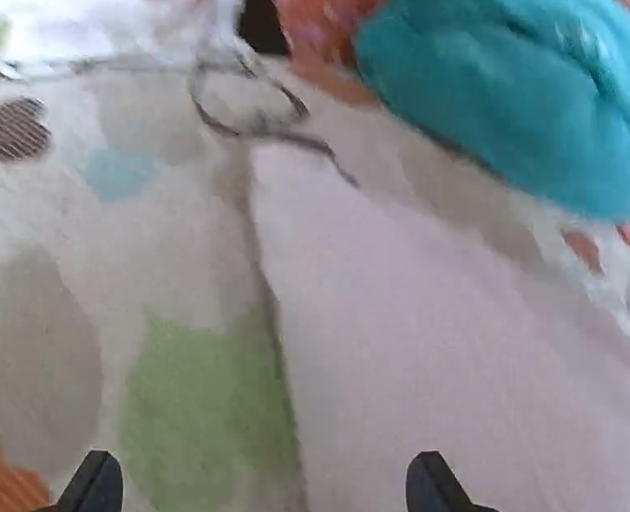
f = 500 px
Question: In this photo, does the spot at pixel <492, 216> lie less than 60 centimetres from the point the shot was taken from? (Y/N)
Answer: Y.

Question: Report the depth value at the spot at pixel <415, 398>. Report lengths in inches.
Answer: Approximately 9.3 inches.

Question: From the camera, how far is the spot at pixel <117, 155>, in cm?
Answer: Approximately 31.6 centimetres.

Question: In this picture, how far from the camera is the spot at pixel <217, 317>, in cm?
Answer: Approximately 23.8 centimetres.

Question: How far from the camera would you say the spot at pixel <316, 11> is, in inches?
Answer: Approximately 20.7 inches.

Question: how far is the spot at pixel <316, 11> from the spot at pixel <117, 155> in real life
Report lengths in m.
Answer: Approximately 0.327 metres.

